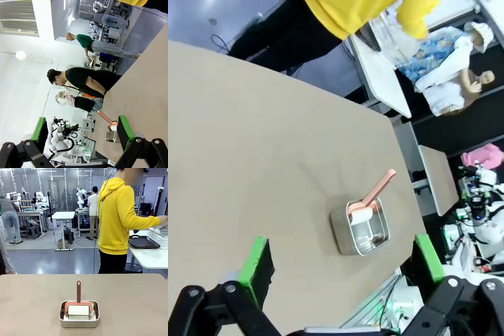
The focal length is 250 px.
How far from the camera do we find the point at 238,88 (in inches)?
18.45

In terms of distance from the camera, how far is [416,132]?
3713mm

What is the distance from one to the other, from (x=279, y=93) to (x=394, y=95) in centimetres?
102.2

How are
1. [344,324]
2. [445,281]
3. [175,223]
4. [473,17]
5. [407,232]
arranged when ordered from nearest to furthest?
[445,281]
[175,223]
[344,324]
[407,232]
[473,17]

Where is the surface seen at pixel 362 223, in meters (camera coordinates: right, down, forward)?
(0.070, 0.149, 0.667)

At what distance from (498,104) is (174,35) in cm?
372.6

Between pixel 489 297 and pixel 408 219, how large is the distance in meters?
0.908

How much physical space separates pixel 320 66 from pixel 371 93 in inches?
58.67

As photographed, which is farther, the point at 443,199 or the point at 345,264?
the point at 443,199

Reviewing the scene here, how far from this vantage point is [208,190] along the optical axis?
1.167 ft

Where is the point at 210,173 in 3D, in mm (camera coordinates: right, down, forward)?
(-198, 8, 368)

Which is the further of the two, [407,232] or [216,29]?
[216,29]

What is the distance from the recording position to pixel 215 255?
32.8cm

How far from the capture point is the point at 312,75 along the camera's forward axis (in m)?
2.324

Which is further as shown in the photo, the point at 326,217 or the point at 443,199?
the point at 443,199

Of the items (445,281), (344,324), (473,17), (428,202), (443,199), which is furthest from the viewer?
(473,17)

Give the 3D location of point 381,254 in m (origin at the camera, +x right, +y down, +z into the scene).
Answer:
(0.131, 0.250, 0.700)

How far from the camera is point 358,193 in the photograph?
705mm

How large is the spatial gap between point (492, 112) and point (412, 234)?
300.8 cm

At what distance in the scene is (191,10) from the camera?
4.475 feet

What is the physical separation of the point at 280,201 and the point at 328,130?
28.8 centimetres

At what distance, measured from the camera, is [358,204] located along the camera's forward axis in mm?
582

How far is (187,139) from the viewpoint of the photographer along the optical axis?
35.0 centimetres
